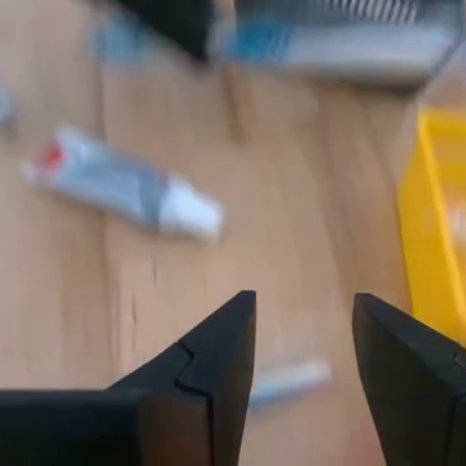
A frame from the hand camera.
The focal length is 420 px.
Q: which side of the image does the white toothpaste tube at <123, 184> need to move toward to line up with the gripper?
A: Right.
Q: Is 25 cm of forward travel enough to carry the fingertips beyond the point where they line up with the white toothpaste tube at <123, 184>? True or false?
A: True.
